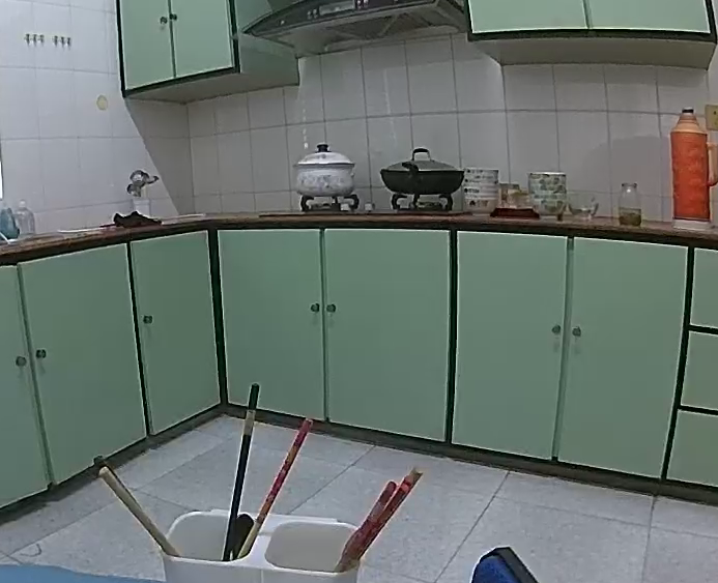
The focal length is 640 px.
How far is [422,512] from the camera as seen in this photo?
5.618 feet

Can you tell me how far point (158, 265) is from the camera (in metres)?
2.11

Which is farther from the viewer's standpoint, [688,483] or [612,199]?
[612,199]

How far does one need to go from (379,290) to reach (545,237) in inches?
22.84

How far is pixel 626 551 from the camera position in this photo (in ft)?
4.81

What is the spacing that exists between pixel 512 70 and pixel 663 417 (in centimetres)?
133.9

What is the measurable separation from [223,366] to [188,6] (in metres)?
1.47

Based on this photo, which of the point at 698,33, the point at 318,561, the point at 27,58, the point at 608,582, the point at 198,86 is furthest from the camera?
the point at 198,86

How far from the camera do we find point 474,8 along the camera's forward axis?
6.103ft

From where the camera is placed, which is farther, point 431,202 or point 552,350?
point 431,202

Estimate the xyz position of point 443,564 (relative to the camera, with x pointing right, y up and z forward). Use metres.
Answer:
(0.229, -0.649, 1.442)

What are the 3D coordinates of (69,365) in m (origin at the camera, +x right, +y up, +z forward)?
(-0.857, -0.211, 1.749)

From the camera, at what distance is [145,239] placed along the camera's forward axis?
204.8 cm

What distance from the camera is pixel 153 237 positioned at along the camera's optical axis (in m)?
2.08

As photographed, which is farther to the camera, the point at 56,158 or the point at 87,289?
the point at 56,158

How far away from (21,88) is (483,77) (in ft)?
5.77

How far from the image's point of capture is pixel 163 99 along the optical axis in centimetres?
277.6

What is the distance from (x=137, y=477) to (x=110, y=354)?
0.41 m

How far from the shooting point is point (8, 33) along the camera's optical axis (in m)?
2.03

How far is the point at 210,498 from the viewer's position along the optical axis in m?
1.77

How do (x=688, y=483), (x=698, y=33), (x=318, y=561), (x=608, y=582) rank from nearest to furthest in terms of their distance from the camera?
(x=318, y=561)
(x=608, y=582)
(x=698, y=33)
(x=688, y=483)

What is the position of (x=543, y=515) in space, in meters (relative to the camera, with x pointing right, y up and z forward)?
(0.546, -0.605, 1.677)

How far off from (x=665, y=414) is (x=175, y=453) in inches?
63.64
